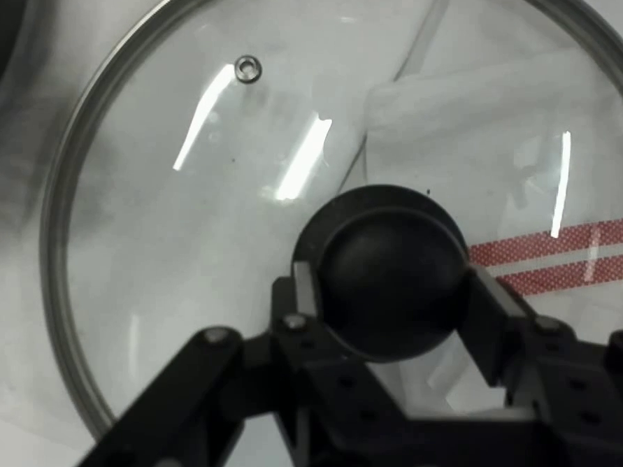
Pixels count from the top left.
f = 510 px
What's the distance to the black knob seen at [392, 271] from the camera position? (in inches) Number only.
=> 6.1
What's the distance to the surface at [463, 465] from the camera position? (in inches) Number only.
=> 3.3
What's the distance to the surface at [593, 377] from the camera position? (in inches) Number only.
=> 4.0
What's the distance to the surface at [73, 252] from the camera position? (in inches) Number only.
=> 8.0
